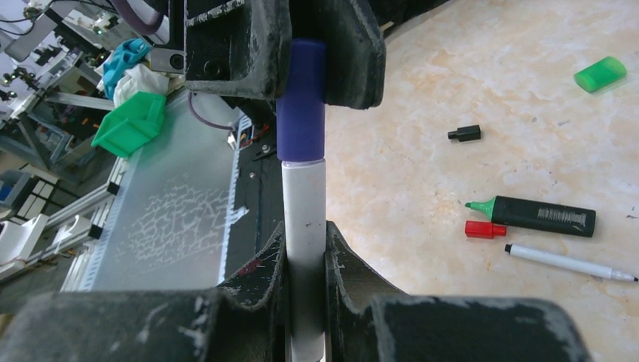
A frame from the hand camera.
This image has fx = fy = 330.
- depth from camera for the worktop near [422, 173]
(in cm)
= 37.6
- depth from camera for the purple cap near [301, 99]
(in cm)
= 8.2
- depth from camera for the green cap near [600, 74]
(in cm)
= 31.2
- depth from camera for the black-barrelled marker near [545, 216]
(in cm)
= 27.4
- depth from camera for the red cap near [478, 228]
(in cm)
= 30.1
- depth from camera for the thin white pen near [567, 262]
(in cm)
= 25.6
